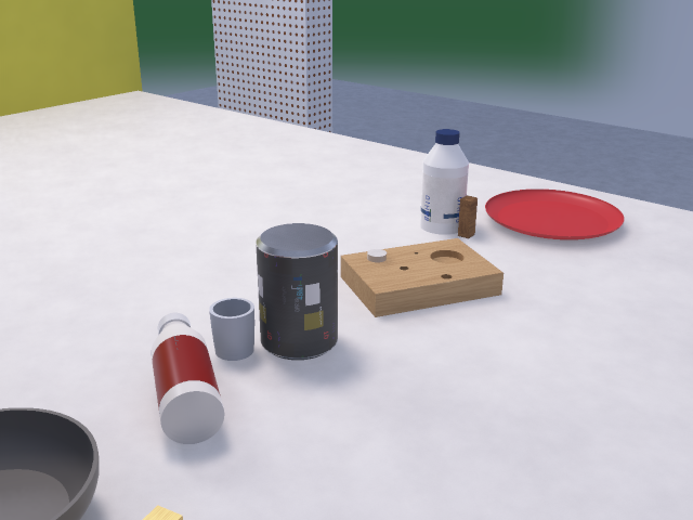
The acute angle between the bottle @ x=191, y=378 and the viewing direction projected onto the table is 17°.
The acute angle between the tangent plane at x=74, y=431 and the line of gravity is 7°.
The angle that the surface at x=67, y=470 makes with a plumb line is 48°.
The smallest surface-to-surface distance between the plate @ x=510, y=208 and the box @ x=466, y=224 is 33 mm.
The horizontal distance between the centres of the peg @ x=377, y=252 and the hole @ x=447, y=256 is 79 mm.
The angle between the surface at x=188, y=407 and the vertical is 0°.
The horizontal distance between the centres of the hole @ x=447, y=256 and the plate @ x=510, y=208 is 245 mm.
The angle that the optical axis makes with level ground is 24°.
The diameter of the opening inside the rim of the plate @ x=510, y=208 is 180 mm.
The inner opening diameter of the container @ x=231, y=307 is 35 mm.
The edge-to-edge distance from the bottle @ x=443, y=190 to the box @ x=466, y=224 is 5 mm.
